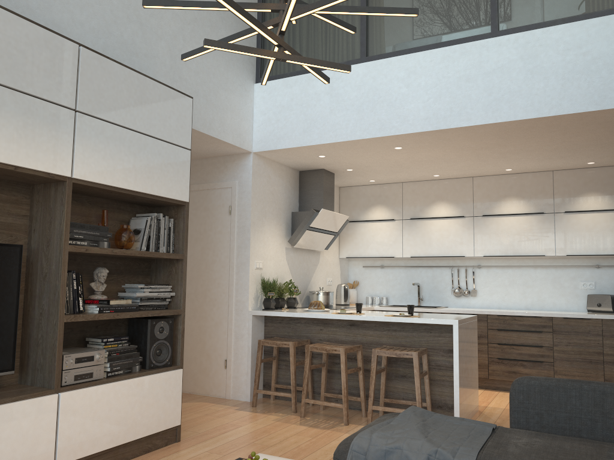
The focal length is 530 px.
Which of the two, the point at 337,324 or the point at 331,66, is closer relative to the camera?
the point at 331,66

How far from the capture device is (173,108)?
3760 mm

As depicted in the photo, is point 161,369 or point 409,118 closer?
point 161,369

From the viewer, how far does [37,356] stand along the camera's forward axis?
296 cm

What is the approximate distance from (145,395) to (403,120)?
117 inches

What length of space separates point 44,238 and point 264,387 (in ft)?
9.32

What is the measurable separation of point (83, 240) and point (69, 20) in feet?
4.77

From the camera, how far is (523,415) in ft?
8.90

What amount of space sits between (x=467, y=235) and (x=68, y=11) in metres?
4.68

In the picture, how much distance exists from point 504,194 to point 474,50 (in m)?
2.25

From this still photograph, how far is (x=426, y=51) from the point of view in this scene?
178 inches

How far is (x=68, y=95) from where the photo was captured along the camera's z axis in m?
3.00

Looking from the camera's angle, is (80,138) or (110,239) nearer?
(80,138)

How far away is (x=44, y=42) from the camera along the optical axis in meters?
2.87

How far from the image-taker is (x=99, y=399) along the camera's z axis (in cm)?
311

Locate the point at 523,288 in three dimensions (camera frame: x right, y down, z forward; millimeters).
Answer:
(2527, 682, 6200)

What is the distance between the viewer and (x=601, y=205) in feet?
18.4

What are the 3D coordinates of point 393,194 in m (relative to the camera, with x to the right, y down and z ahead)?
(1.09, -0.44, 6.72)

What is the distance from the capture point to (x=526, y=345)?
18.3ft

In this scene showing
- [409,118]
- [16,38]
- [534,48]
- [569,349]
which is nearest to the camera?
[16,38]

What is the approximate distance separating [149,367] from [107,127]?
159 centimetres

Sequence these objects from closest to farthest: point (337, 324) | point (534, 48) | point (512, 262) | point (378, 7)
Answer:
point (378, 7), point (534, 48), point (337, 324), point (512, 262)

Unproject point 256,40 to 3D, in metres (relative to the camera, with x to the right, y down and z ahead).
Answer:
(-0.51, -1.92, 5.39)
